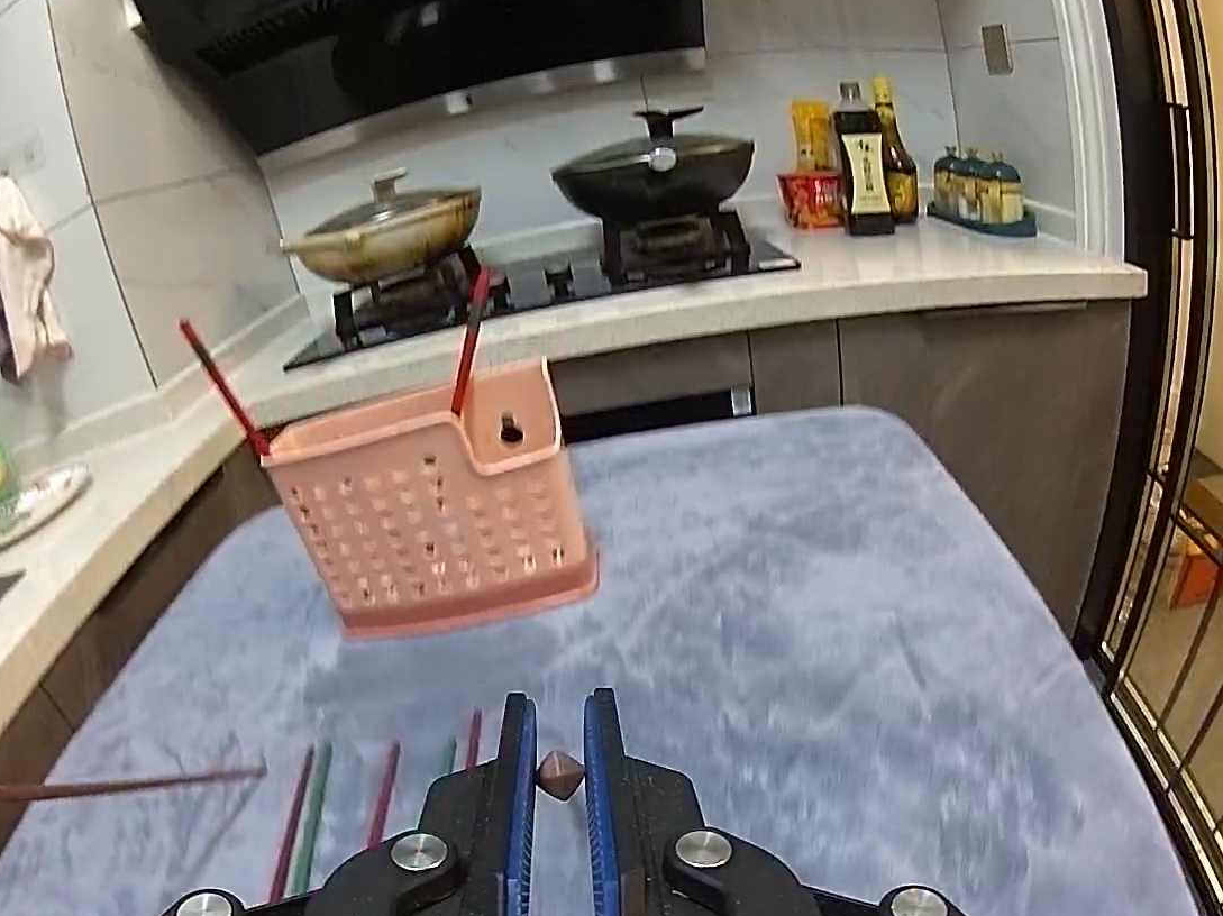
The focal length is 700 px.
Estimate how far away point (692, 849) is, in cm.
7.1
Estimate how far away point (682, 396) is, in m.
0.87
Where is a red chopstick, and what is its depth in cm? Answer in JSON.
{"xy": [480, 289], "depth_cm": 41.3}
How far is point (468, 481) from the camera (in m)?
0.41
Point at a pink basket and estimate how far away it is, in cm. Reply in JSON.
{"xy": [430, 522], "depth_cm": 42.5}
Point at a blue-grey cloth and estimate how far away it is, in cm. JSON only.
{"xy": [811, 629], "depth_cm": 37.9}
